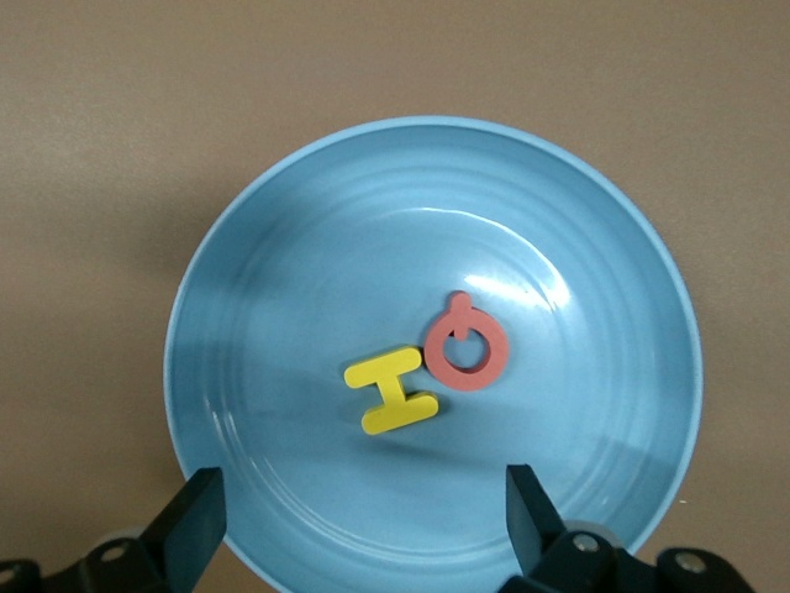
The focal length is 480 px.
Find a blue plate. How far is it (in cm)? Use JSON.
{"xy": [330, 268], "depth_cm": 19.2}
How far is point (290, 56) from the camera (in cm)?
18.8
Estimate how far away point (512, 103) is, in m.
0.187
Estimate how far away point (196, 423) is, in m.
0.187
